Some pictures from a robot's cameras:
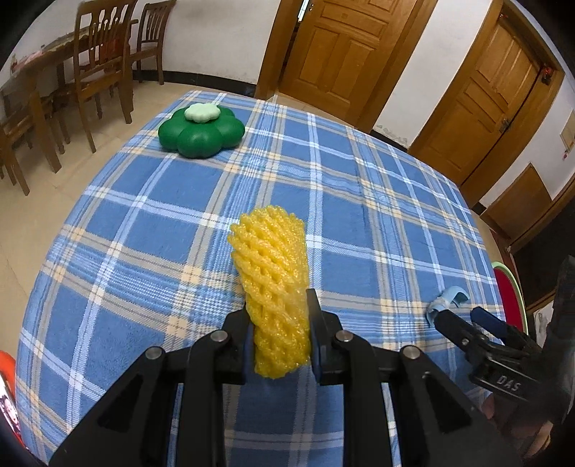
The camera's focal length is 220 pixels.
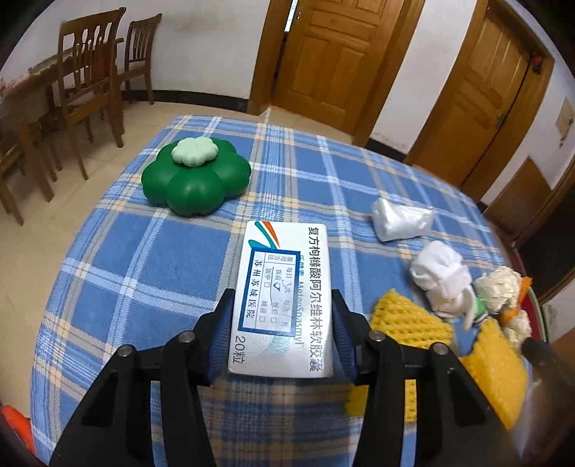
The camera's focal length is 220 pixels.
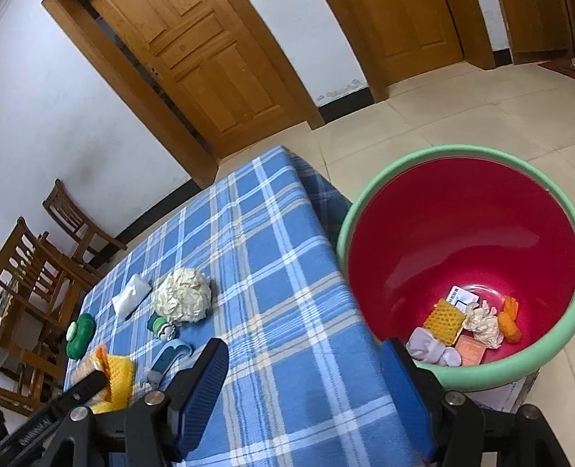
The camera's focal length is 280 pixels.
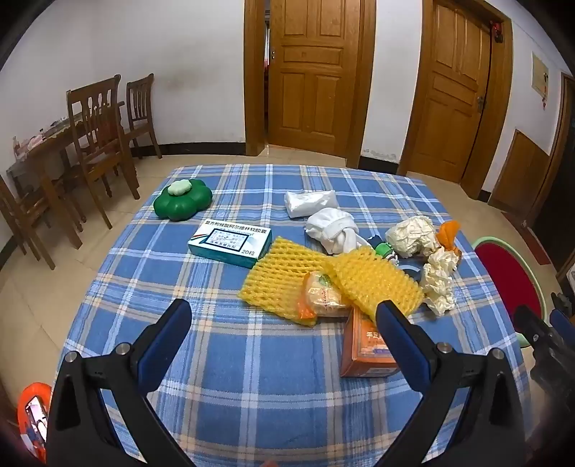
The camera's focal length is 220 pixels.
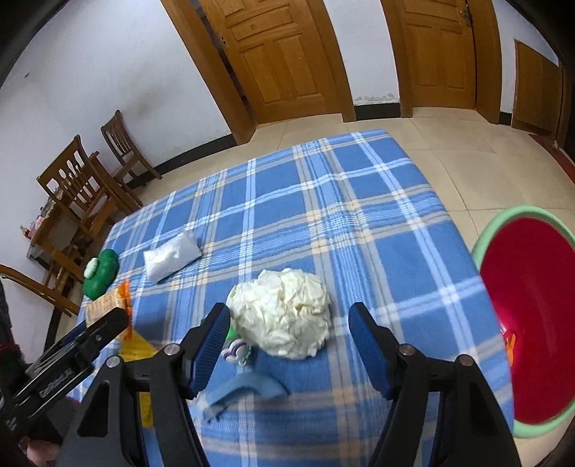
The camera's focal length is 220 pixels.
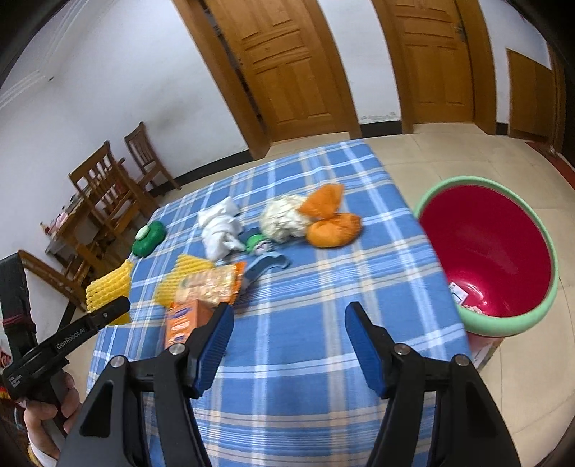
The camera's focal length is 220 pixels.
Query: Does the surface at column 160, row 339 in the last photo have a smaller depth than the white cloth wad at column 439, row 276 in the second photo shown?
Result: no
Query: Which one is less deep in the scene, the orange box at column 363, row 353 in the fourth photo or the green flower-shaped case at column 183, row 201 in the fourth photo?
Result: orange box
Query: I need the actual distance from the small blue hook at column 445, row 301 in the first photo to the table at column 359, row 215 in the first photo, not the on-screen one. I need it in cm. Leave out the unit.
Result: 12.2
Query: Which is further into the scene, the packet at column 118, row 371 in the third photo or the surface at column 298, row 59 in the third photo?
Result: surface at column 298, row 59 in the third photo
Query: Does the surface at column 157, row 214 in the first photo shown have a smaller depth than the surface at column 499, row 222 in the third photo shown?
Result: yes
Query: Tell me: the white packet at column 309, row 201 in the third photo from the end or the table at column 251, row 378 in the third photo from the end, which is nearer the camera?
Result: table
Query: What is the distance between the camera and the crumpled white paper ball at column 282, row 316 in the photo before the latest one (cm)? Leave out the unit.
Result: 10.7
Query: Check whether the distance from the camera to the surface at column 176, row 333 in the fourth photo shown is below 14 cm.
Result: yes
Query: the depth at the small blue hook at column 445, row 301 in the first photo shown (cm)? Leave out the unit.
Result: 15.8
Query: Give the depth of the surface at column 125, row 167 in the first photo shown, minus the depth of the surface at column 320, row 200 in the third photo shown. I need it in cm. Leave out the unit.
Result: -31.9
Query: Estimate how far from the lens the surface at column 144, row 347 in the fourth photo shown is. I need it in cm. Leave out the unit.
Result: 6.1
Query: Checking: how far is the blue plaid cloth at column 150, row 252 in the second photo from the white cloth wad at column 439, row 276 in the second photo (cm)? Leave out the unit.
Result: 21.7
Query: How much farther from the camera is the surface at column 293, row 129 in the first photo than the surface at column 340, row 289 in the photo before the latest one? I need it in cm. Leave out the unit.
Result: 12.8
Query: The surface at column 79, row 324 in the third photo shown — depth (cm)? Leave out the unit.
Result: 40.1
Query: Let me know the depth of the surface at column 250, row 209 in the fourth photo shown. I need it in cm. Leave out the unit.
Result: 32.3
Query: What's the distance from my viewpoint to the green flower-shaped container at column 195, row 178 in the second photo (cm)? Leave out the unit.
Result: 15.2
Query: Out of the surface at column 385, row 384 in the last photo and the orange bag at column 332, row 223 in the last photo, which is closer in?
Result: surface at column 385, row 384 in the last photo
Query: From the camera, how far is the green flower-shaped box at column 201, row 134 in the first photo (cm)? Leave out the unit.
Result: 18.9
